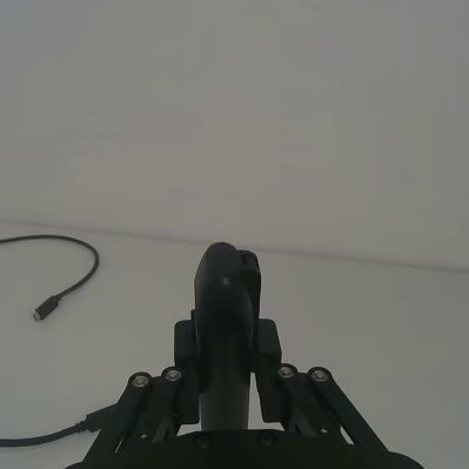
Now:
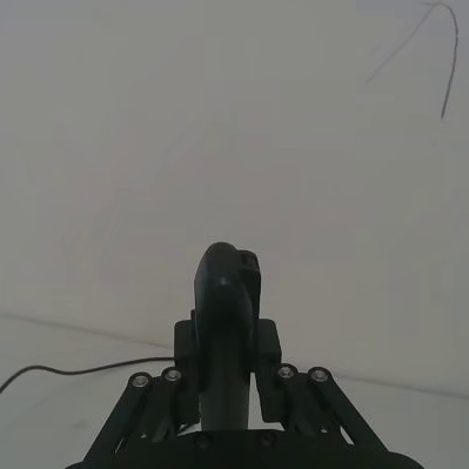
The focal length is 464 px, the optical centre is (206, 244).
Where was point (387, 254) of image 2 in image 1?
[270, 122]
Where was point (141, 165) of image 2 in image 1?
[13, 16]
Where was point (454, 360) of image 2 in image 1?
[322, 224]
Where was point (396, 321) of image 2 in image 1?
[275, 189]
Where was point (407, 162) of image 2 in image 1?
[293, 26]
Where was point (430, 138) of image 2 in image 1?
[316, 0]
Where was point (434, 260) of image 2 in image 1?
[311, 127]
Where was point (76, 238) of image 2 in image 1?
out of view
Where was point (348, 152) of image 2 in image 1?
[238, 11]
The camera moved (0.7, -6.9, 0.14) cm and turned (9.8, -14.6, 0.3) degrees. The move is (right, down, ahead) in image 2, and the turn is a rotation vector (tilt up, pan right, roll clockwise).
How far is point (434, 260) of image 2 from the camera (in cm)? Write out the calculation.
Same point in image 1: (311, 127)
Lens distortion: small
With the camera's turn undone = (311, 127) rotated by (-9.8, 14.6, -0.3) degrees = (440, 201)
Shift in y = 201 - 260 = -59 px
Pixels from centre = 201 - 244 = -43 px
Depth = (focal length · move down - pixels from centre · move ahead) / shift = (464 · (-6.9) - (-43) · 0.14) / (-59) = (-3201.6 - (-6.02)) / (-59) = -3195.58 / (-59) = 54.2 cm
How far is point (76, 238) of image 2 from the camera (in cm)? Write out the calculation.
Same point in image 1: out of view, so can't triangulate
Depth by eye ≈ 77.7 cm
